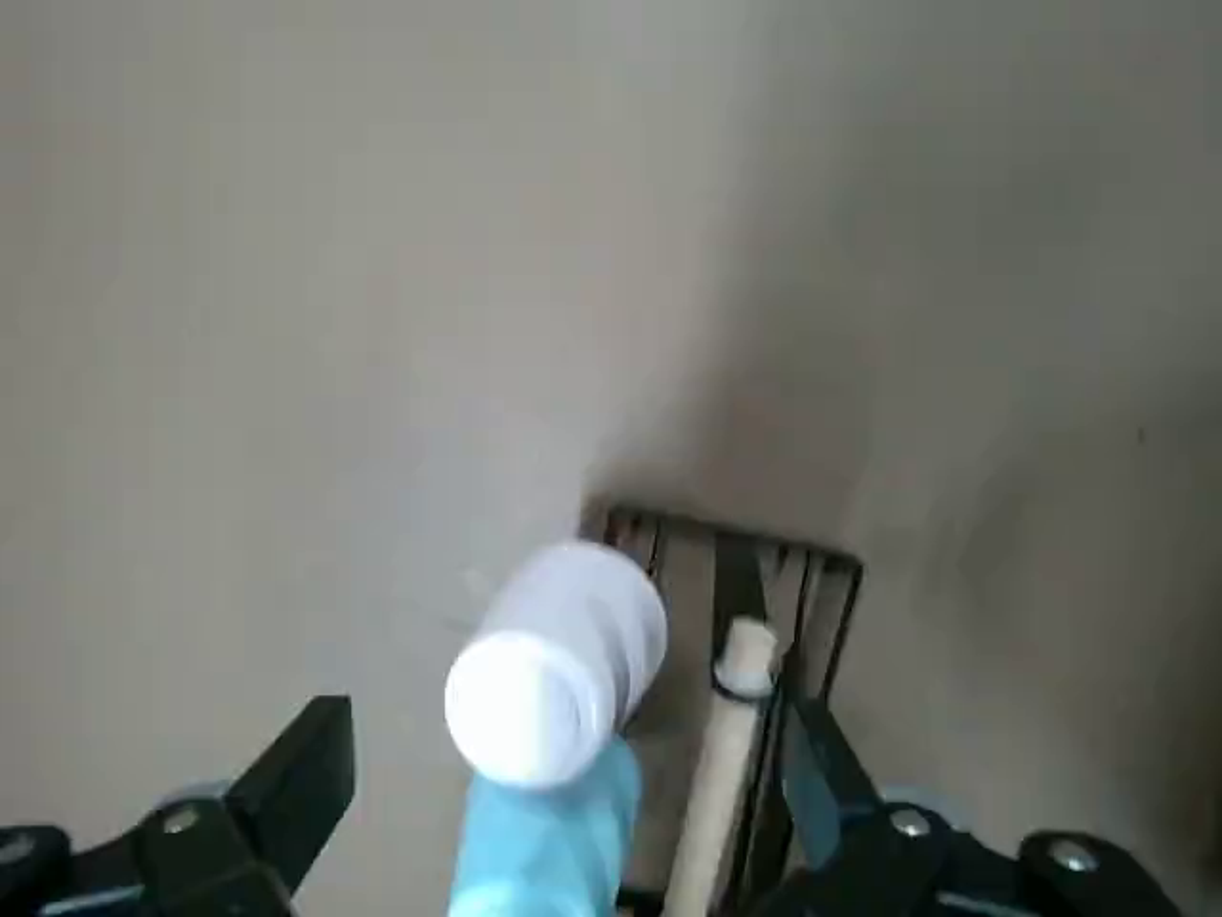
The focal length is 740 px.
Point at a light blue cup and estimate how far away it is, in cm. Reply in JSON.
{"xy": [545, 851], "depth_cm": 26.2}
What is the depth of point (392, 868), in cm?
44.9
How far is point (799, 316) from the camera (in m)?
0.370
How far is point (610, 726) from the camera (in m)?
0.255
